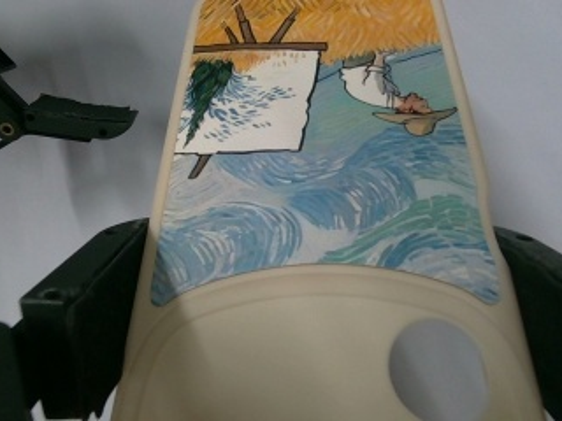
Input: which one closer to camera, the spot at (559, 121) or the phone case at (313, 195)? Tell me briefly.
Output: The phone case at (313, 195) is closer to the camera.
